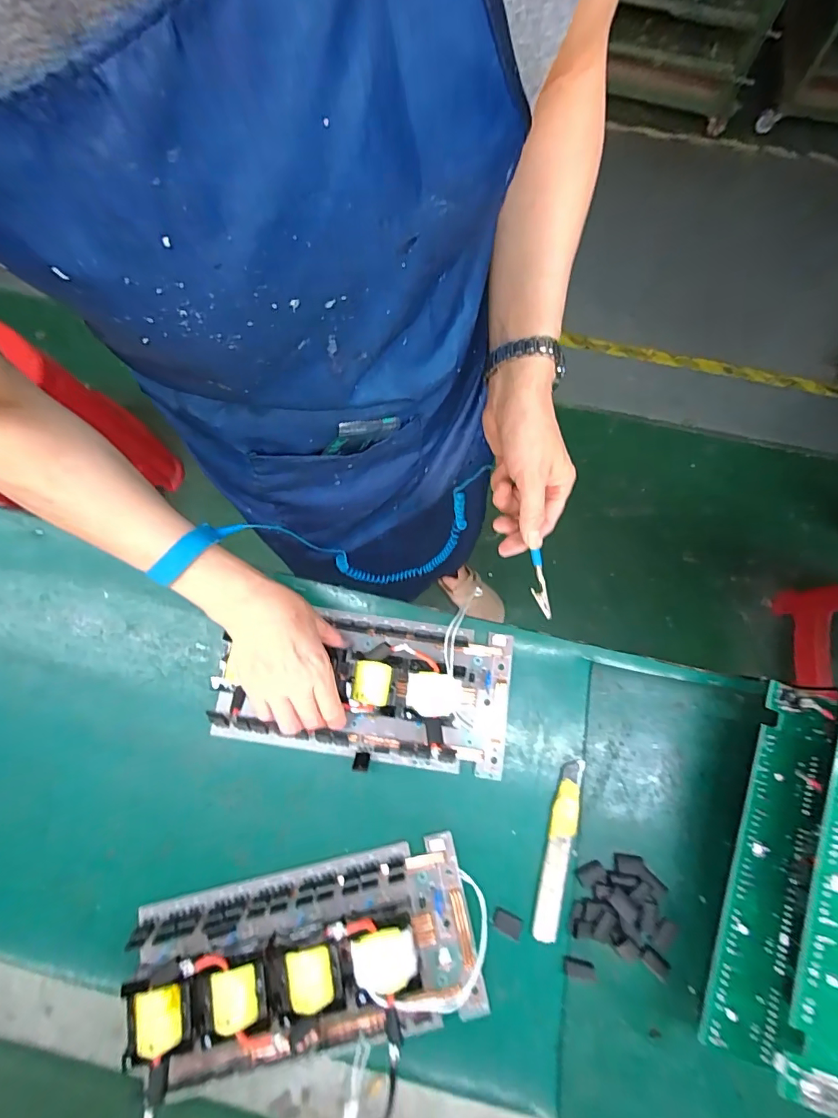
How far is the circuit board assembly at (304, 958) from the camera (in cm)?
40.0
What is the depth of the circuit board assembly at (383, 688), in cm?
47.0
